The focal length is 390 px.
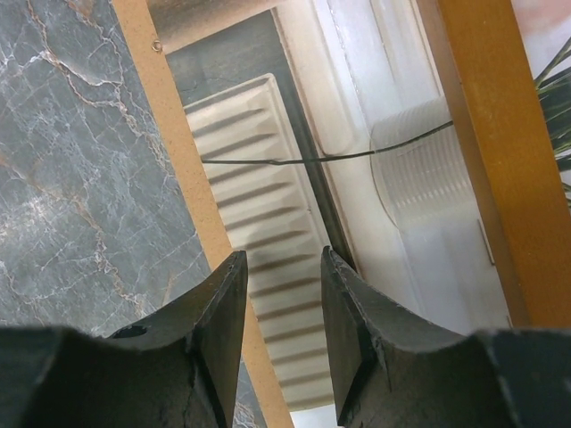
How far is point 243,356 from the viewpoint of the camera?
0.165m

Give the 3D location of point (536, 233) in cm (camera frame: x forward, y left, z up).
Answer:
(11.5, -7.6, -0.6)

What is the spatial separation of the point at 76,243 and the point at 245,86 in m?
0.107

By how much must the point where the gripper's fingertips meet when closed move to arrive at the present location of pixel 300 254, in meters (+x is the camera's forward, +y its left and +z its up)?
(0.005, -0.006, 0.001)

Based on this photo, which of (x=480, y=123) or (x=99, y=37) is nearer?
(x=480, y=123)

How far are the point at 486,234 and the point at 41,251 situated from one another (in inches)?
7.62

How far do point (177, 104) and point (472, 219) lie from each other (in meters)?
0.122

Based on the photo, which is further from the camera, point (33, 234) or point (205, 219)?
point (33, 234)

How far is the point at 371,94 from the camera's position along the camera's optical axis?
0.141 m

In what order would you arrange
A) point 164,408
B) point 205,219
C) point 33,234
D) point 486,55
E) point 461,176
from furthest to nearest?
point 33,234 > point 205,219 > point 461,176 > point 486,55 > point 164,408

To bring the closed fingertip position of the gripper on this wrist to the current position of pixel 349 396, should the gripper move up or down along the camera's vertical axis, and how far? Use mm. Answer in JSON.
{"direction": "down", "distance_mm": 22}

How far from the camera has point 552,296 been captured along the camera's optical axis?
4.58 inches

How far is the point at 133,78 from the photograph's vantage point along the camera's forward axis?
0.163 metres

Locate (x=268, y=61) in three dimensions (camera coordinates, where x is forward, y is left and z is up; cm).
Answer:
(14.7, 0.7, 5.8)

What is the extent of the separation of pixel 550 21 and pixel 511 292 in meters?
0.093

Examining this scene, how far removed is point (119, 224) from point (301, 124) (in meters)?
0.092

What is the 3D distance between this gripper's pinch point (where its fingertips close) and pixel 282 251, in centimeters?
0.6

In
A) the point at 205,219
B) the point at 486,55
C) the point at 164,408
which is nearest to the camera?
the point at 164,408

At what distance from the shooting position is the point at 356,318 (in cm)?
8.2

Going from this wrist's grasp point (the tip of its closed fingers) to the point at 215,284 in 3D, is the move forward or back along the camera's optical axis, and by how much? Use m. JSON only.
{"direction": "back", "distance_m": 0.044}

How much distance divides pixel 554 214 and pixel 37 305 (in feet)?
0.715

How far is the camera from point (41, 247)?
18.2 cm

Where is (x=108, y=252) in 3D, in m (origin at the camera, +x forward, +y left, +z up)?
(0.175, 0.081, -0.018)

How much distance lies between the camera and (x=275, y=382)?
164 millimetres

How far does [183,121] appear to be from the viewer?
0.156 m

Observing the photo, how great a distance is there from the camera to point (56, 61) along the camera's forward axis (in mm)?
169

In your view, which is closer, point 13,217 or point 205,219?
point 205,219
